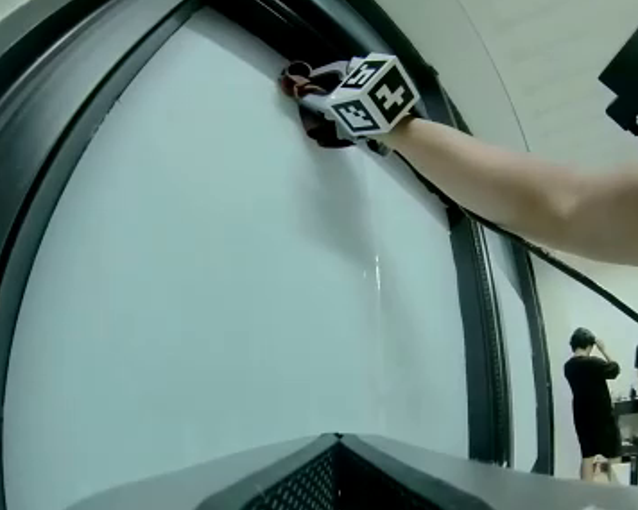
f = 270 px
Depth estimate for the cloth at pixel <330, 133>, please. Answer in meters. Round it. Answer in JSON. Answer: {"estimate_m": 0.43}
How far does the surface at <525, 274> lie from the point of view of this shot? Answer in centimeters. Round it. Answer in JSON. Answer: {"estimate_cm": 194}
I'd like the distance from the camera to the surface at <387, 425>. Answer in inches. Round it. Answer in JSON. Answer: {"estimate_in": 13}
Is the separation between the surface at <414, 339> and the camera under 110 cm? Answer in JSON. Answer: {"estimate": true}
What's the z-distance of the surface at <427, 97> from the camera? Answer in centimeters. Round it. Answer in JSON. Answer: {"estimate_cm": 118}
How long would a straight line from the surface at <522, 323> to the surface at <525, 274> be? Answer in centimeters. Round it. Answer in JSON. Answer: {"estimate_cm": 61}
